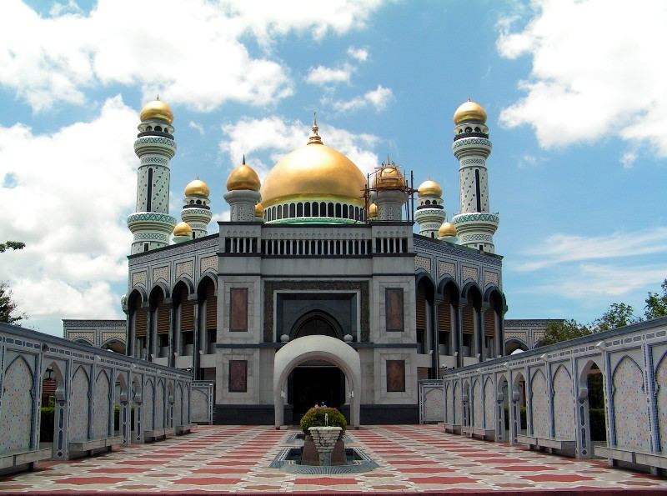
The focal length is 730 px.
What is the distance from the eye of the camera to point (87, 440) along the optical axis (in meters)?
15.8

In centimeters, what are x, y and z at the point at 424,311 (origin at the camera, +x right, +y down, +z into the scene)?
(454, 315, 3653)

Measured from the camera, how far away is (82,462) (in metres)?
14.5

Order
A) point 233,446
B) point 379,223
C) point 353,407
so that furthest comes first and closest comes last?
point 379,223, point 353,407, point 233,446

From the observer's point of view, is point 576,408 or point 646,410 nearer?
point 646,410

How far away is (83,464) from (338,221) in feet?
77.0

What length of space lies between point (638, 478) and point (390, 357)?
62.8 ft

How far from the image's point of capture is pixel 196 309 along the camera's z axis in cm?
3625

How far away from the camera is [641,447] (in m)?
12.0

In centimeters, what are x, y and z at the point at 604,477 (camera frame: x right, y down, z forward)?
(423, 357, 1145)

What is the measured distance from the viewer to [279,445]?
18.5 meters

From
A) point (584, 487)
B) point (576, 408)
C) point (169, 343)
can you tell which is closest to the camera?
point (584, 487)

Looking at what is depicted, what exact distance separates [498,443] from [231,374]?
45.9ft

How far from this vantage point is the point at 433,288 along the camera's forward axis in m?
36.6

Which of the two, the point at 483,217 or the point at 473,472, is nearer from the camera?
the point at 473,472

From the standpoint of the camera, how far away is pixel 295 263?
31297 mm

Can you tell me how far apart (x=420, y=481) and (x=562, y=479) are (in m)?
2.16

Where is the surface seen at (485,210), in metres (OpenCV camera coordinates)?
(9.19, -2.26, 44.34)

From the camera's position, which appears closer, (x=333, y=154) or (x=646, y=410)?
(x=646, y=410)

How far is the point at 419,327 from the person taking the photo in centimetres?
3572

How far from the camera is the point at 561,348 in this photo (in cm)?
1536

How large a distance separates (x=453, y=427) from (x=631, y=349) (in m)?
12.3

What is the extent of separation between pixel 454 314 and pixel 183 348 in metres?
14.0
